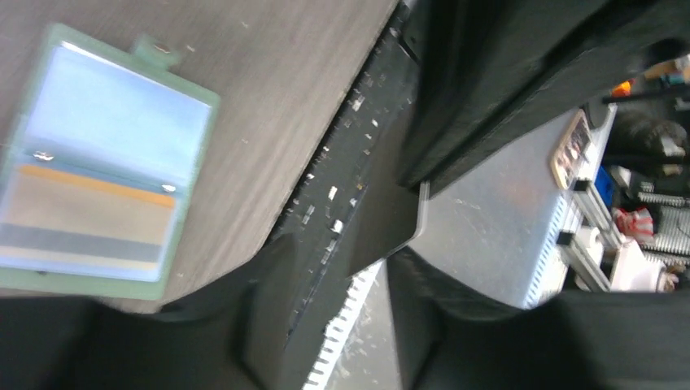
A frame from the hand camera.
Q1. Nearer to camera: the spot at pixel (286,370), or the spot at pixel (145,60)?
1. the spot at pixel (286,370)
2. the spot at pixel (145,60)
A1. 2.

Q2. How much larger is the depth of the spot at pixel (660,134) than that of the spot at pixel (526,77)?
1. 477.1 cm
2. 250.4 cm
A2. 2.

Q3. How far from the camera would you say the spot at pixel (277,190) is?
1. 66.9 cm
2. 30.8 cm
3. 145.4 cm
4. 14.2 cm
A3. 2.

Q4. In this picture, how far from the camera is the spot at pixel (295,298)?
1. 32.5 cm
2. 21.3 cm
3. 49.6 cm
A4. 1.

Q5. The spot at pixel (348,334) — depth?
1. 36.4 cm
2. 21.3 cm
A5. 1.

